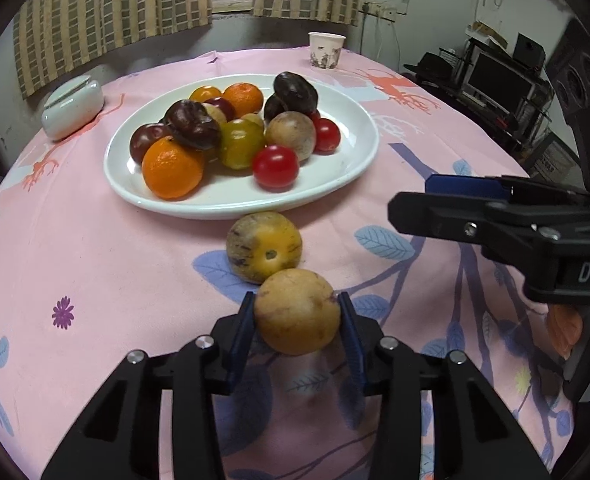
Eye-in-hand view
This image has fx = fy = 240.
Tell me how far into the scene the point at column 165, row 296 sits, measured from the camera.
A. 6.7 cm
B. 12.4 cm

B. 12.4 cm

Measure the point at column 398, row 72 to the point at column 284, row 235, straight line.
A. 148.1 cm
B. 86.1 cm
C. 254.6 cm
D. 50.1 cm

A. 148.1 cm

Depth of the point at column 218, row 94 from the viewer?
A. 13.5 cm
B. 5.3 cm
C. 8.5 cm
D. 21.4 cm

D. 21.4 cm

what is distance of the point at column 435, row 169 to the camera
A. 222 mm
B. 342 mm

A. 222 mm

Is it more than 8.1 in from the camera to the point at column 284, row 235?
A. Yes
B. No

B. No

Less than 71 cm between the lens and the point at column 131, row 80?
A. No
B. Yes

B. Yes

